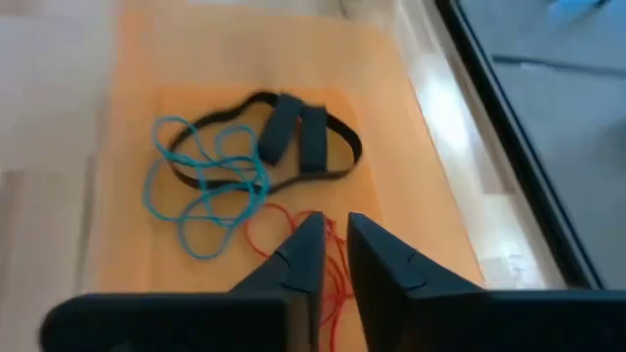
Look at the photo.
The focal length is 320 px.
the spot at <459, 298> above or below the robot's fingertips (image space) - Below
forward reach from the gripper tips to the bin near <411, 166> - 16.7 centimetres
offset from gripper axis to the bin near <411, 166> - Right: 7.6 centimetres, down: 3.6 centimetres
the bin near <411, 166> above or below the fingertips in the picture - Above
